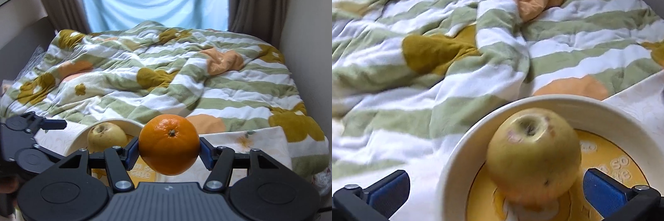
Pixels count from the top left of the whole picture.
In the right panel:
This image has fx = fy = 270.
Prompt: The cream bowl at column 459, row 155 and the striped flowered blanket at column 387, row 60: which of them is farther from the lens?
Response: The striped flowered blanket.

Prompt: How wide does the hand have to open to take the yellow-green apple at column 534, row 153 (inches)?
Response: Roughly 2.7 inches.

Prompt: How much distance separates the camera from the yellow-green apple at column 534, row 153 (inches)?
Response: Roughly 6.9 inches.

